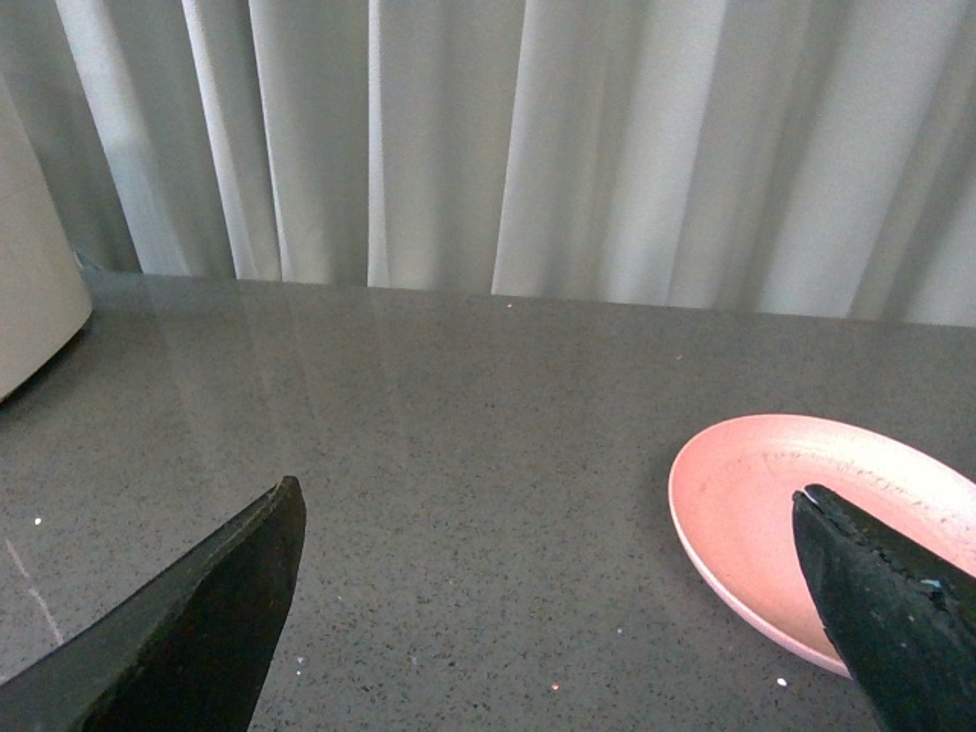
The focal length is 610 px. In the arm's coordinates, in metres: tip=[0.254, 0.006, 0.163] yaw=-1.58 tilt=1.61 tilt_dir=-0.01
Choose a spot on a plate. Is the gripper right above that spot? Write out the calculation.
Plate: pixel (740, 468)
Going straight down, the gripper lands: below the picture
Error right in the picture: about 0.190 m
Error up in the picture: about 0.295 m
Picture right, in the arm's axes = (cos(yaw), sin(yaw)) = (cos(-1.58), sin(-1.58)) = (-0.009, -1.000)
Picture up, in the arm's axes = (-sin(yaw), cos(yaw)) = (1.000, -0.009)
Move = error right * picture right + error up * picture up = 0.190 * (-0.009, -1.000) + 0.295 * (1.000, -0.009) = (0.293, -0.193) m
Goal = tip + move = (0.254, 0.006) + (0.293, -0.193) = (0.547, -0.187) m
Length of the move = sqrt(0.293^2 + (-0.193)^2) = 0.351 m
Lined up (within 0.02 m)? 0.351 >= 0.02, so no
